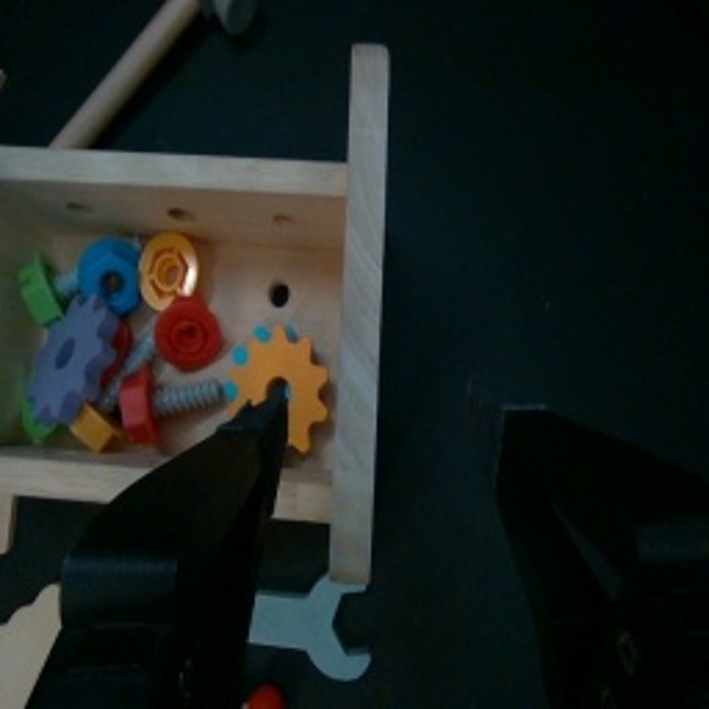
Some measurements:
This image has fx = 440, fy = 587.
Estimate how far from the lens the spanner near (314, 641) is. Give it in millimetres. 212mm from the camera.
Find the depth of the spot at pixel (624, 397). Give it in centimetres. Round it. The spot at pixel (624, 397) sits about 22cm away.
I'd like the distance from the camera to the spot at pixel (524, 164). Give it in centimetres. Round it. Depth: 23cm.
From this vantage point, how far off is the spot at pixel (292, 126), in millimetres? That's 237mm.
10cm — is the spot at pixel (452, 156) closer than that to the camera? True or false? False.
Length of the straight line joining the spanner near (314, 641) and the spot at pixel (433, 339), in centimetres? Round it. It comes to 13cm.
